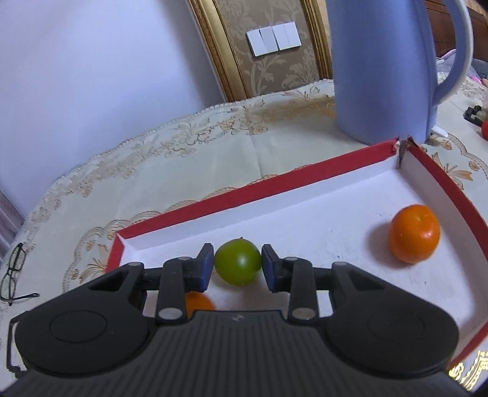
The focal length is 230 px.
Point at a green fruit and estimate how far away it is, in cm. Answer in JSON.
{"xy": [238, 266], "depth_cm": 13.5}
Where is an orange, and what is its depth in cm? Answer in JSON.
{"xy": [198, 304], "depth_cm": 13.6}
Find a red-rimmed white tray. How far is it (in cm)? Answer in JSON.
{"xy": [274, 186], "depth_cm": 20.2}
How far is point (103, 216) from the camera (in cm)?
30.9
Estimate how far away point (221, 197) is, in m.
0.21
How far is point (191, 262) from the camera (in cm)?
10.5
